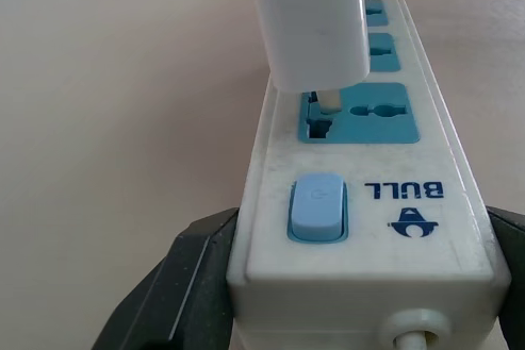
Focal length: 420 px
Before I do anything, I need to know how wide the pale blue end switch is. In cm, please. Digits only. 1.2
At what distance from the camera does the long narrow white power strip appear in cm? Digits only. 8.6
For the log: distance between the pale blue end switch and the small rounded white charger in cm? Digits only. 4.1
